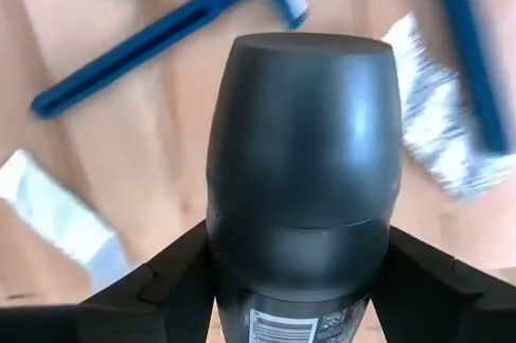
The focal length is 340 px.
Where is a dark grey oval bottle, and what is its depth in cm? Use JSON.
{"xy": [304, 154], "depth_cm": 6.6}
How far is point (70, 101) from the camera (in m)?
0.139
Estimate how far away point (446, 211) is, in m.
0.157
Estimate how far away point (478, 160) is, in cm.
14.7
